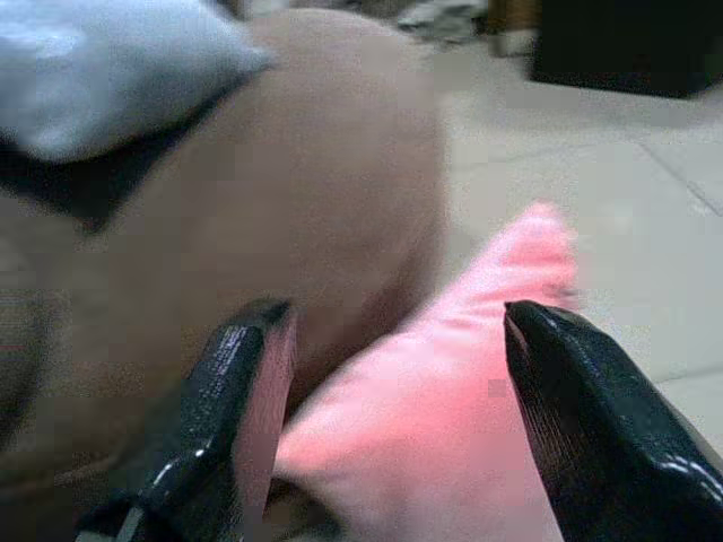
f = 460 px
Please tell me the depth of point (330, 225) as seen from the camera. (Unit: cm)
34.4 cm.
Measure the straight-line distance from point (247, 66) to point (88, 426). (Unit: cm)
35.4 cm.
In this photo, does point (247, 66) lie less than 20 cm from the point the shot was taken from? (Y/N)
N.
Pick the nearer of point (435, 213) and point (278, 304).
Point (278, 304).
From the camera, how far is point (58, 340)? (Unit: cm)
29.8 cm.
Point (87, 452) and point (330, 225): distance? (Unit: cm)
21.1 cm.
